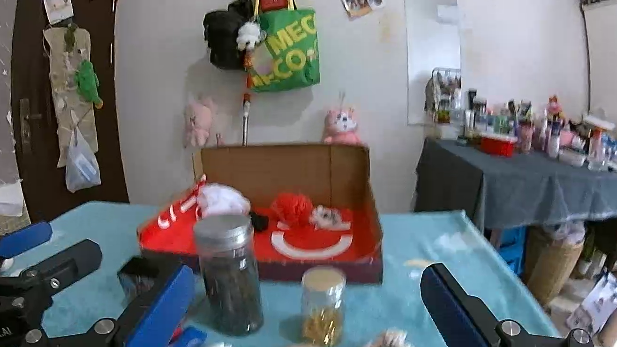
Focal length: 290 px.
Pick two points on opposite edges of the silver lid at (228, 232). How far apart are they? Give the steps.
Actual span ~ 5.4 cm
Edge pixels: (193, 232), (252, 232)
Span in pixels = 252 - 193 = 59 px
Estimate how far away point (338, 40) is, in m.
1.303
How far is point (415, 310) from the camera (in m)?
0.301
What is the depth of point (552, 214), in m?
0.725
